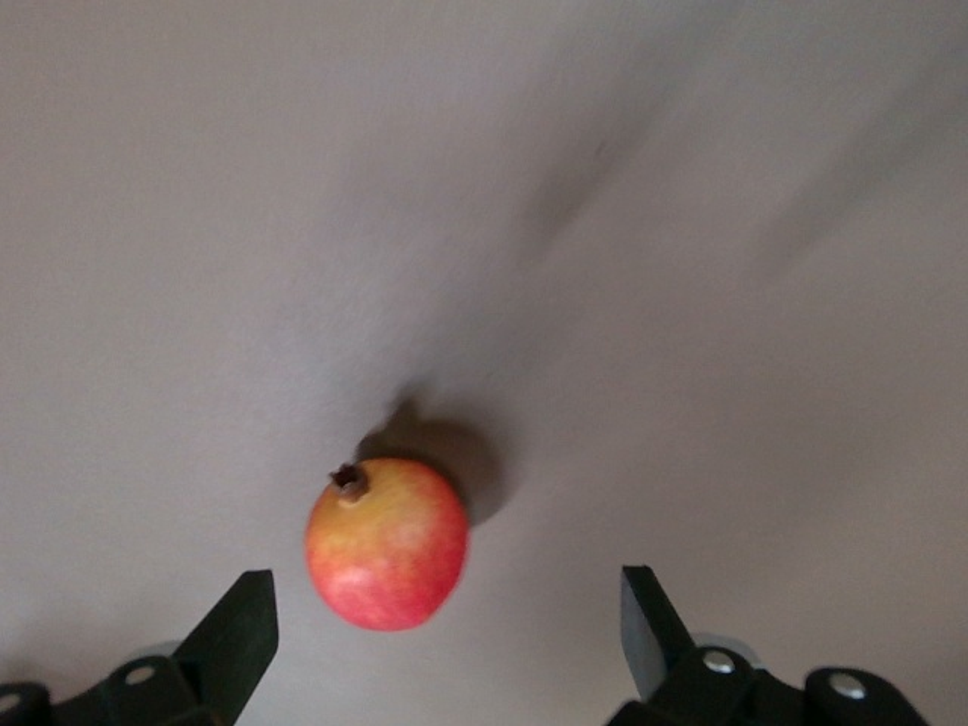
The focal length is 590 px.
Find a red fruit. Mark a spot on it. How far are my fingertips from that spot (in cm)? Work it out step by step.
Where the fingertips would meet: pixel (449, 578), depth ≈ 16.4 cm
Red fruit: pixel (387, 522), depth ≈ 24.7 cm
Forward = object depth - fingertip depth = 24.7 - 16.4 = 8.3 cm
Right of the fingertips ≈ -3.1 cm
Down from the fingertips ≈ 0.7 cm
Distance = sqrt(forward^2 + right^2 + down^2) = sqrt(8.3^2 + (-3.1)^2 + 0.7^2) = 8.9 cm
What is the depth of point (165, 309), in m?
0.269
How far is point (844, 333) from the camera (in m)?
0.229
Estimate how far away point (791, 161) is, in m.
0.202
